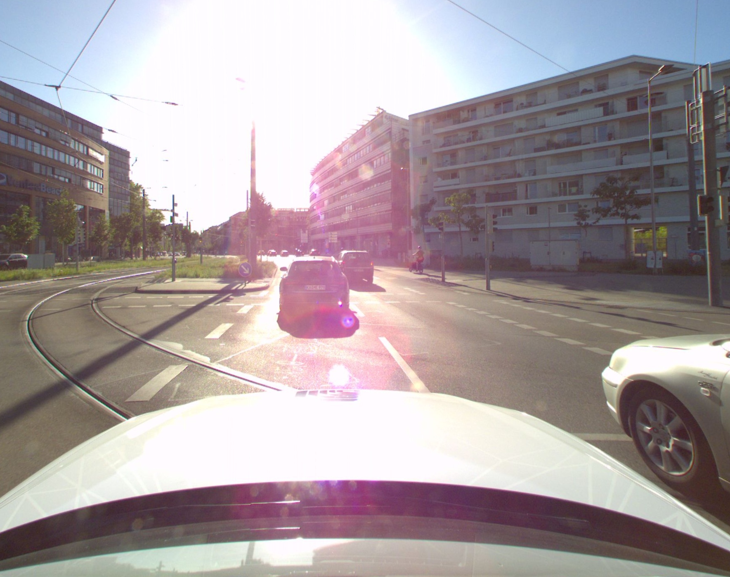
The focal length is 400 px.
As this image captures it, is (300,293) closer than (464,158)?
Yes

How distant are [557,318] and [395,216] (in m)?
55.4

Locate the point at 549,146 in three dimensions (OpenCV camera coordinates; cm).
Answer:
(2151, -1662, 4801)

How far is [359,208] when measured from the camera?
76493 millimetres

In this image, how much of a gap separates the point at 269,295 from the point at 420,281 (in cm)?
1097

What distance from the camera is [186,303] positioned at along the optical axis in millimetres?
11967

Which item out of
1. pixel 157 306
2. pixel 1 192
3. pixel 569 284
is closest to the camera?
pixel 157 306

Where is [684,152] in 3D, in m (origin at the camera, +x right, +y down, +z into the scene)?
(31.31, -13.43, 41.78)

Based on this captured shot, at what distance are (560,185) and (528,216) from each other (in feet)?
16.0

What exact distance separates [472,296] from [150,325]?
37.7 ft

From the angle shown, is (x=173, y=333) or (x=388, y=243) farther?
(x=388, y=243)

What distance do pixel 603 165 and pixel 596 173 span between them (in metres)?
1.05

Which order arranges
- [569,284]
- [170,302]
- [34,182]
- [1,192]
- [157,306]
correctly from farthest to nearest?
1. [34,182]
2. [1,192]
3. [569,284]
4. [170,302]
5. [157,306]

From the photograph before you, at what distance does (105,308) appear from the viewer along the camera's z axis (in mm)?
10749

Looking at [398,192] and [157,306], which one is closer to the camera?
[157,306]

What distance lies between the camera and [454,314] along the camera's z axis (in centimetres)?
1041

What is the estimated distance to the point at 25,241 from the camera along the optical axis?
40452mm

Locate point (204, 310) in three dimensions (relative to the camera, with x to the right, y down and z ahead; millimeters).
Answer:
(-4293, 571, 10381)

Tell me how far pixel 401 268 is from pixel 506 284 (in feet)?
58.9

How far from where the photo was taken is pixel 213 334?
288 inches

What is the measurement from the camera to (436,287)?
787 inches

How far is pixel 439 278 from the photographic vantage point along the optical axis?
24.7m

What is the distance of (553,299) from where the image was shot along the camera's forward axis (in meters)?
14.7
